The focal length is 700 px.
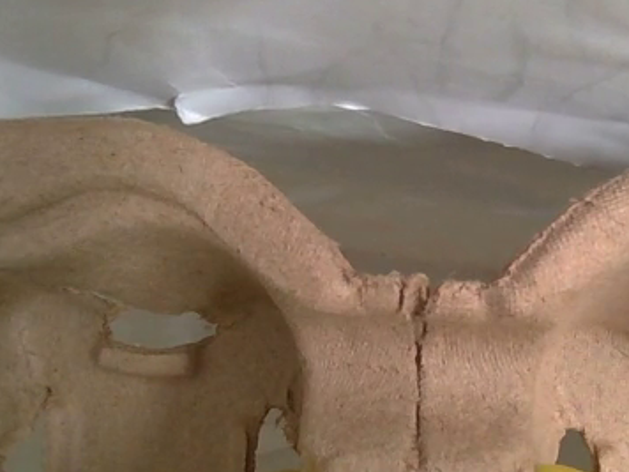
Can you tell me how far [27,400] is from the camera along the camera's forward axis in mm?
122

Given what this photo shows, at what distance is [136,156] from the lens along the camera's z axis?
7.9 centimetres

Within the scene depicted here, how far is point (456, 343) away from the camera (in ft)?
0.244

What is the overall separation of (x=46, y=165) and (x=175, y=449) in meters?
0.051

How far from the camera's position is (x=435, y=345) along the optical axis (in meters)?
0.074

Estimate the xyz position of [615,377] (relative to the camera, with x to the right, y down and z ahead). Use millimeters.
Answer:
(44, 21, 98)

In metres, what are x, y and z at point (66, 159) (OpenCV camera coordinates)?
(-0.027, -0.008, 0.081)

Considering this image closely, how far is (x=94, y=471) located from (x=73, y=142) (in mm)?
60

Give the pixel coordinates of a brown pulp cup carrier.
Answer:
(416,405)

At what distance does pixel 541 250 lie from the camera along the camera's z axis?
7.1 cm

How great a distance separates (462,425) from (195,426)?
0.166 ft

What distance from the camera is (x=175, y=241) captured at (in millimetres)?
92

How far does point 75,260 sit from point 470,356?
5.4 cm

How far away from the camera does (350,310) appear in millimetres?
76

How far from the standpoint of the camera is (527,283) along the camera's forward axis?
2.79 inches
